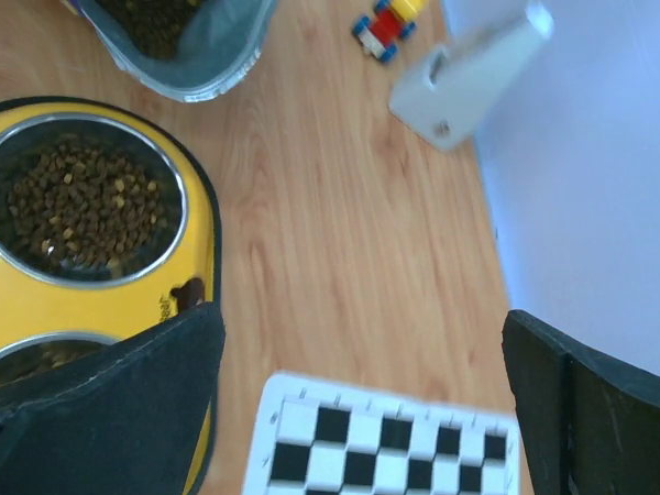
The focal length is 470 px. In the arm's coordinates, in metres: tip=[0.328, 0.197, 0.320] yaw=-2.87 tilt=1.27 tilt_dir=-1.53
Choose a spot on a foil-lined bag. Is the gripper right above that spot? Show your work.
Foil-lined bag: at (191, 77)
Going straight down, the gripper lands at: (157, 380)
Error right in the picture: about -0.027 m (measured in the arm's xy plane; from this camera angle, the point appears right of the landing spot)
Error up in the picture: about 0.212 m
Picture right, in the arm's axes = (cos(yaw), sin(yaw)) = (cos(-2.87), sin(-2.87)) = (-0.963, -0.268)
Picture up, in the arm's axes = (-sin(yaw), cos(yaw)) = (0.268, -0.963)
Move = error right * picture right + error up * picture up = -0.027 * (-0.963, -0.268) + 0.212 * (0.268, -0.963) = (0.083, -0.197) m
Target = tip + move = (0.328, 0.197) + (0.083, -0.197) = (0.411, 0.000) m
Distance to move = sqrt(0.083^2 + (-0.197)^2) = 0.214 m
Lined up (within 0.02 m)? 0.214 >= 0.02, so no
